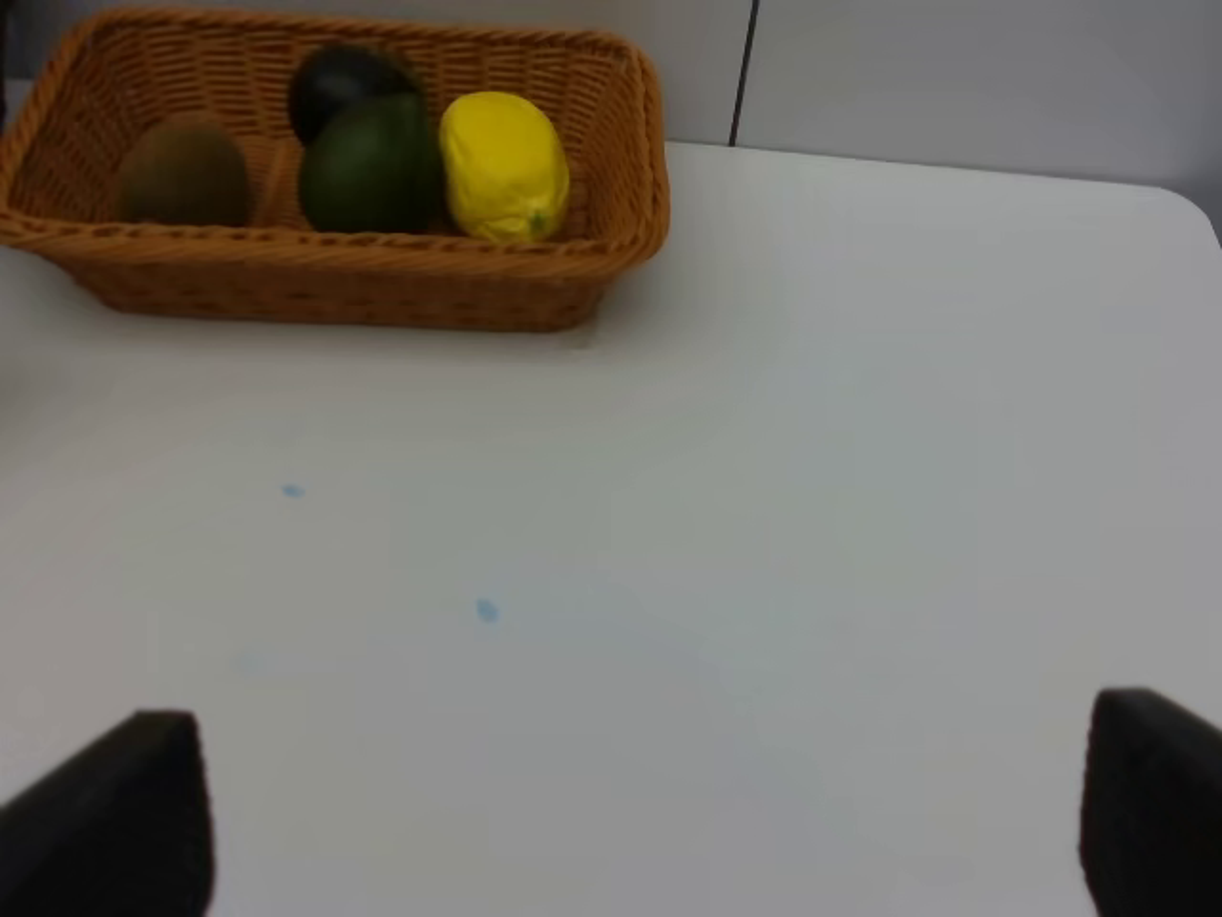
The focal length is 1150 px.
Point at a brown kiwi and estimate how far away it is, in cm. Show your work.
Location: (184, 176)
Edges: (121, 170), (245, 170)
Apparent span = 245 - 121 = 124 px
Physical span ≈ 5.6 cm
Distance = focal length · physical span / apparent span = 1150 · 5.6 / 124 = 51.9 cm
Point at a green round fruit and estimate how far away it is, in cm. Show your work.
Location: (371, 176)
Edges: (302, 163), (440, 163)
Apparent span = 440 - 302 = 138 px
Physical span ≈ 6.3 cm
Distance = focal length · physical span / apparent span = 1150 · 6.3 / 138 = 52.5 cm
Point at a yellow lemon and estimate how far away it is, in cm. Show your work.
Location: (506, 167)
Edges: (448, 175), (563, 158)
Apparent span = √((563 - 448)² + (175 - 158)²) = 116 px
Physical span ≈ 5.7 cm
Distance = focal length · physical span / apparent span = 1150 · 5.7 / 116 = 56.5 cm
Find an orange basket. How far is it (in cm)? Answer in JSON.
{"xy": [134, 67], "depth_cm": 61.3}
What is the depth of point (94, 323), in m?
0.549
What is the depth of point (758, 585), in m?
0.469
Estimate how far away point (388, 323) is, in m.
0.558
